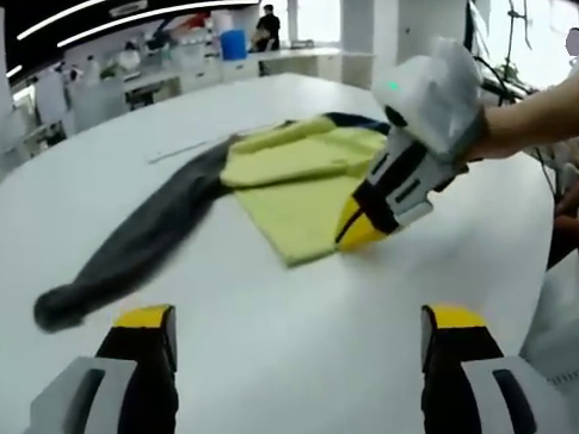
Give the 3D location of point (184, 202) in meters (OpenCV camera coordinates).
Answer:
(-0.127, -0.017, 0.289)

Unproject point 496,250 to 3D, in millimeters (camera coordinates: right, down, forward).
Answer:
(237, 44, 219)

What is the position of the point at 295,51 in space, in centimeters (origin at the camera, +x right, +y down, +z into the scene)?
(6.9, -225.4, 294.7)

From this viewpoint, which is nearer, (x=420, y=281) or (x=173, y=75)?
(x=420, y=281)

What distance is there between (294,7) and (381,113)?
6320mm

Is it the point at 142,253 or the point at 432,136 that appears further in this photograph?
the point at 142,253

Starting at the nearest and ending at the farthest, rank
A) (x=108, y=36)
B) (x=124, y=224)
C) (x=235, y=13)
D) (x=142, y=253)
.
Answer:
(x=142, y=253) < (x=124, y=224) < (x=108, y=36) < (x=235, y=13)

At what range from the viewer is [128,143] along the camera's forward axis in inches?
20.56

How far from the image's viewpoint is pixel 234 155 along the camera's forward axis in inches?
15.73

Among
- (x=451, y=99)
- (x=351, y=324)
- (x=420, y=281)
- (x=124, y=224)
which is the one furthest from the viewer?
(x=124, y=224)

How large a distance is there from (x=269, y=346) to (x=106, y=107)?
1.851 m

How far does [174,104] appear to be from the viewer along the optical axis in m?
0.787

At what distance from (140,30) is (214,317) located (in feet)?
22.984

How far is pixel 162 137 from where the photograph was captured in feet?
1.708

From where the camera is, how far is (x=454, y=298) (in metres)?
0.187

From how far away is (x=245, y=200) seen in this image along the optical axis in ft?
1.015

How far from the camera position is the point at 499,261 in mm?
207

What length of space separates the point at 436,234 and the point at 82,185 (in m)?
0.597

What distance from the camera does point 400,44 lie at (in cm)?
381.2

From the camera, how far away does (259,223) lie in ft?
0.911

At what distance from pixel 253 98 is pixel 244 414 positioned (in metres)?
0.791

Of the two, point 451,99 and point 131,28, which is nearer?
point 451,99

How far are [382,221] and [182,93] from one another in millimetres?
2346
